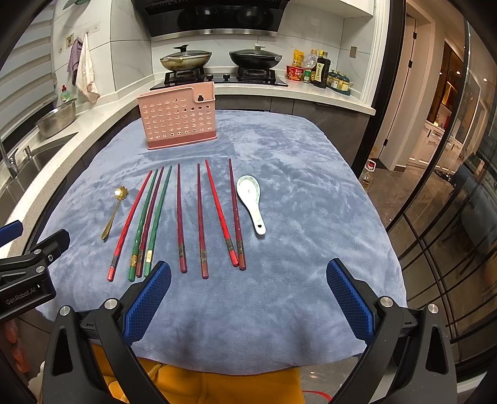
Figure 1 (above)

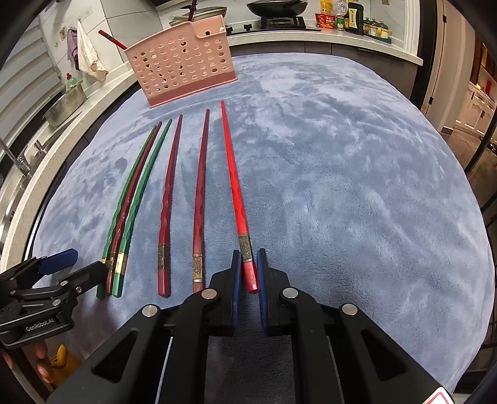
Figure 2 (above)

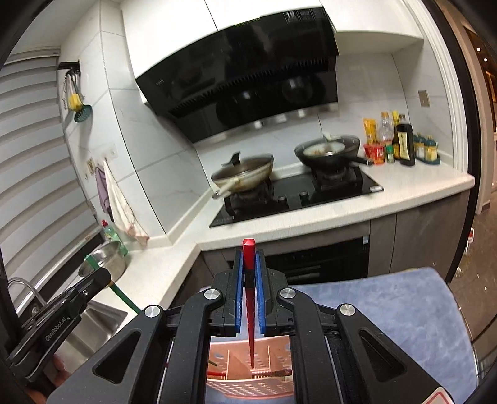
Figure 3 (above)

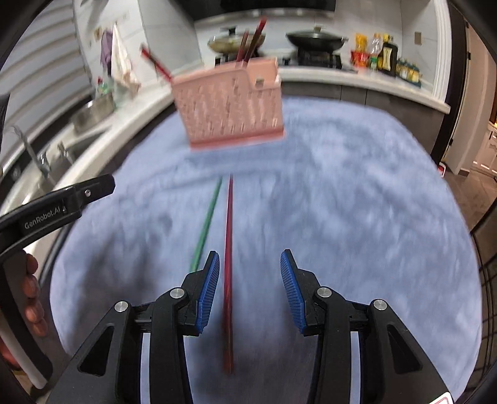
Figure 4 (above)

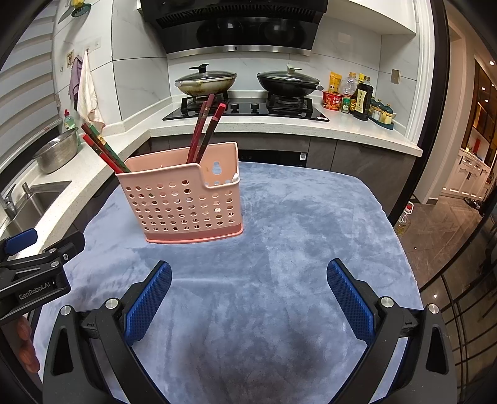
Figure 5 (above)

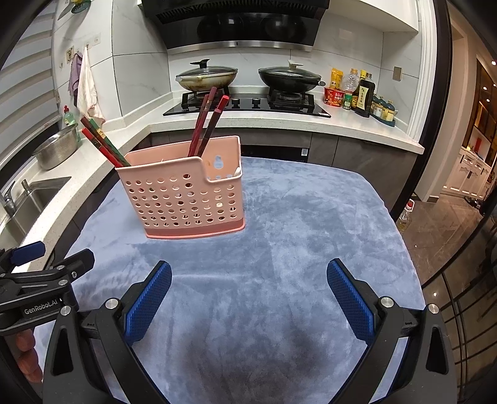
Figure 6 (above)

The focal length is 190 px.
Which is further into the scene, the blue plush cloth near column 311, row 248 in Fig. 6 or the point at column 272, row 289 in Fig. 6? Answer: Looks like the blue plush cloth near column 311, row 248 in Fig. 6.
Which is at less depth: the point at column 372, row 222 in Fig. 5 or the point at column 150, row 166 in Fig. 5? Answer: The point at column 150, row 166 in Fig. 5, I think.
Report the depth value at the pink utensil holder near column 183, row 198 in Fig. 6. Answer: Close to 10.5 in.
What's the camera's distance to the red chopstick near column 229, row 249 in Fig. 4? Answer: 7.9 in from the camera.
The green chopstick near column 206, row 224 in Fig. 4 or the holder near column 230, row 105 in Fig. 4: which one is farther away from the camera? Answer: It would be the holder.
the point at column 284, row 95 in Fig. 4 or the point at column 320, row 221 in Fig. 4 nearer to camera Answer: The point at column 320, row 221 in Fig. 4 is nearer.
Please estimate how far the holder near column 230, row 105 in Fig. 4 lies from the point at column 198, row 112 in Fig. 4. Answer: Looks like 2.2 in.
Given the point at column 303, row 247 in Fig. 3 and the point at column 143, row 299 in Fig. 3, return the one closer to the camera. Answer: Closer: the point at column 143, row 299 in Fig. 3
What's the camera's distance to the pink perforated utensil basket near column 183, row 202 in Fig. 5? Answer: 10.6 in.
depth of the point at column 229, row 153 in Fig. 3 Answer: 46.7 in.
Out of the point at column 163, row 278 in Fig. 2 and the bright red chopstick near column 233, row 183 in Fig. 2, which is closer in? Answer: The point at column 163, row 278 in Fig. 2.
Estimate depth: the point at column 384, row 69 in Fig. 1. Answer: It's about 27.4 in away.
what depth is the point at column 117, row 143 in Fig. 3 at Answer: Somewhere near 24.9 in.
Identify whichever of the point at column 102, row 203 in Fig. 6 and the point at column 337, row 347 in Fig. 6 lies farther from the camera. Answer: The point at column 102, row 203 in Fig. 6, by depth.
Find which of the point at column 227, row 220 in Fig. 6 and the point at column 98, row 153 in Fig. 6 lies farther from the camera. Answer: The point at column 98, row 153 in Fig. 6 is the more distant one.
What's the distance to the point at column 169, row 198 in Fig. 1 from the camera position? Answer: The depth is 12.4 in.
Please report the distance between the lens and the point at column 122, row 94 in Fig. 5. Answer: The depth is 24.2 in.
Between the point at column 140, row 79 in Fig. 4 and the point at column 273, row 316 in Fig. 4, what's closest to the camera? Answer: It's the point at column 273, row 316 in Fig. 4.
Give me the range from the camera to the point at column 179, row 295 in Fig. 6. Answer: Maybe 9.3 in.
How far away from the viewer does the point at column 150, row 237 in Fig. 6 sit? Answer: Its depth is about 12.4 in.
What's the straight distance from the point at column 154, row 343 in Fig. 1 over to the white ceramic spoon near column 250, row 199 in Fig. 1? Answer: I'd say 9.9 in.
